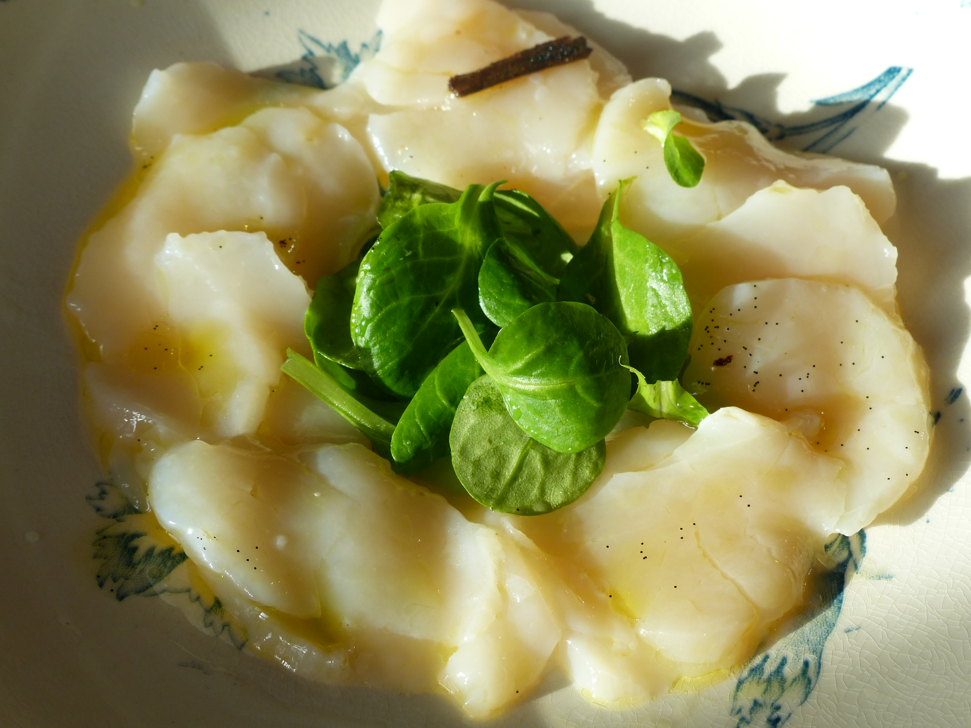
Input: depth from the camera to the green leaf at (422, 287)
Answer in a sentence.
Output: The estimated depth of the green leaf at (422, 287) from the camera is 16.7 centimeters.
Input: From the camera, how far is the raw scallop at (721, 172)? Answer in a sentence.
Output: The picture puts the raw scallop at (721, 172) at a depth of 18.8 centimeters.
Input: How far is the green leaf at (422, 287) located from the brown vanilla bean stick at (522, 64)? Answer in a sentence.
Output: A string stretched from the green leaf at (422, 287) to the brown vanilla bean stick at (522, 64) would measure 5.5 centimeters.
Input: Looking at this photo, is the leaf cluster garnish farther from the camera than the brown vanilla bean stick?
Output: No
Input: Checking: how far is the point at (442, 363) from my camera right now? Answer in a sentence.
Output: Looking through the camera, the point at (442, 363) is about 16.6 centimeters away.
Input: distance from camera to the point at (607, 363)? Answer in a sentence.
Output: In camera coordinates, the point at (607, 363) has a depth of 15.8 centimeters.
